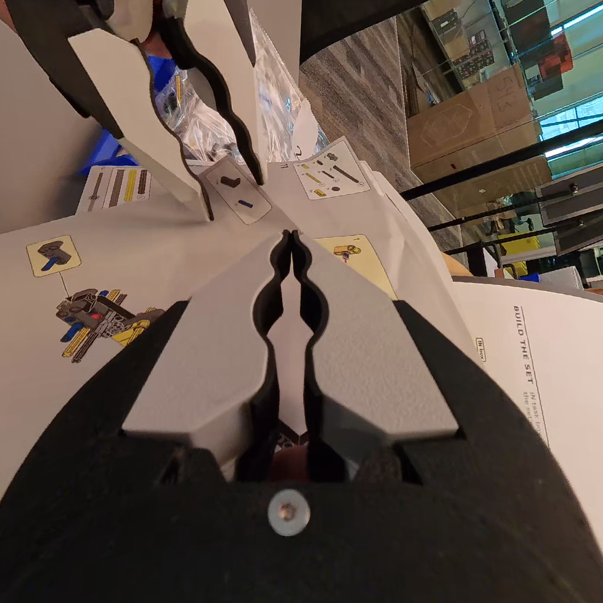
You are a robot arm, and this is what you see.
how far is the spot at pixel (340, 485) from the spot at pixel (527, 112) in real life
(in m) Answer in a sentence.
The estimated distance from the spot at pixel (340, 485) to the spot at pixel (527, 112) is 3.37 m.
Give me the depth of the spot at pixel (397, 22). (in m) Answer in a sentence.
The distance between the lens and the spot at pixel (397, 22) is 3.61 m.
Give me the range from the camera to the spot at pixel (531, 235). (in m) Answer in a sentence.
The spot at pixel (531, 235) appears at a camera distance of 1.99 m.
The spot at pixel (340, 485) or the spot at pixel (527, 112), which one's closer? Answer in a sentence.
Of the spot at pixel (527, 112) and the spot at pixel (340, 485), the lower depth value goes to the spot at pixel (340, 485).
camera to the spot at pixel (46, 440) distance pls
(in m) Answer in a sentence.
The image puts the spot at pixel (46, 440) at a depth of 0.06 m.
